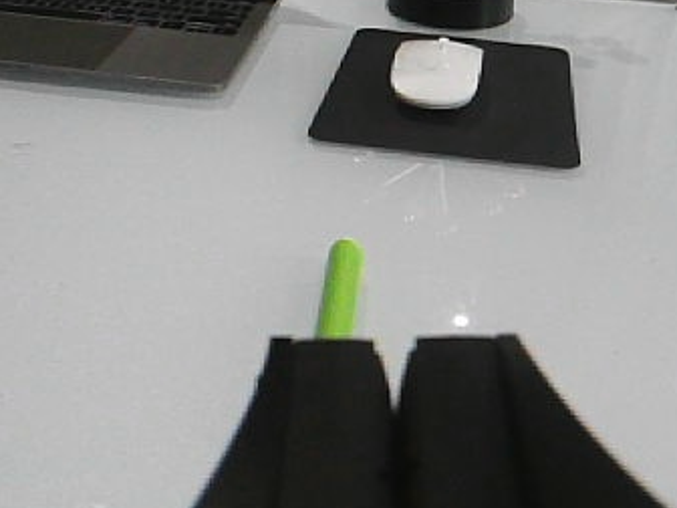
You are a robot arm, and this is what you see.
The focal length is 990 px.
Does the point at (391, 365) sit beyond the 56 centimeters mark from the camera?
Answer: No
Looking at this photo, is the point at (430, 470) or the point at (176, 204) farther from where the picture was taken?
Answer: Measured from the camera, the farther of the point at (430, 470) and the point at (176, 204) is the point at (176, 204).
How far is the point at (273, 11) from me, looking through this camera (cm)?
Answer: In this image, the depth of the point at (273, 11) is roughly 77.1 centimeters.
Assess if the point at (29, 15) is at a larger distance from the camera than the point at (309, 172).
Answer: Yes
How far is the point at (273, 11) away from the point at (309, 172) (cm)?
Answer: distance from the point at (273, 11) to the point at (309, 172) is roughly 26.4 centimeters
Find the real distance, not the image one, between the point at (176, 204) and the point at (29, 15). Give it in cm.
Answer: The actual distance between the point at (176, 204) and the point at (29, 15) is close to 28.6 centimeters.
